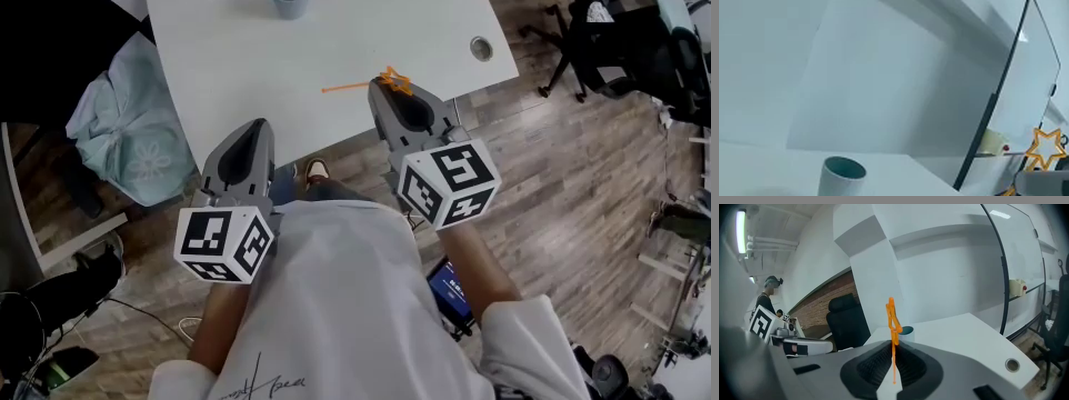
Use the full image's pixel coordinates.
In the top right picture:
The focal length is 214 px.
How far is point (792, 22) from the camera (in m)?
0.484
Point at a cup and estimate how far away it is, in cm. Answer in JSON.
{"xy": [842, 189], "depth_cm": 33.3}
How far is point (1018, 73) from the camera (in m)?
1.056
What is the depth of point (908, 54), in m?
0.978
